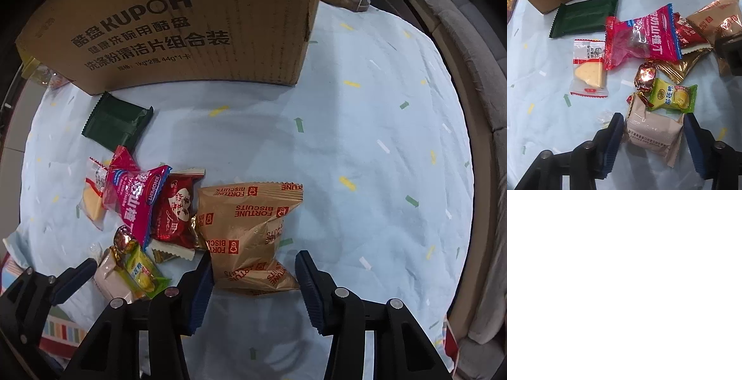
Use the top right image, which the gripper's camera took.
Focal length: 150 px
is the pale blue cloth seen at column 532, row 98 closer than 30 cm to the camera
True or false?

True.

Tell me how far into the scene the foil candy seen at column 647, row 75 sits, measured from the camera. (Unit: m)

About 0.135 m.

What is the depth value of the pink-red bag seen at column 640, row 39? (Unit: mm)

About 121 mm.

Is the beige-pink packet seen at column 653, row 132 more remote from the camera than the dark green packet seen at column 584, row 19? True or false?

False.

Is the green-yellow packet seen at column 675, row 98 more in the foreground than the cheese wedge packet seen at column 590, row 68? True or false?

True.

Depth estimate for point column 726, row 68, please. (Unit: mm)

About 120 mm.

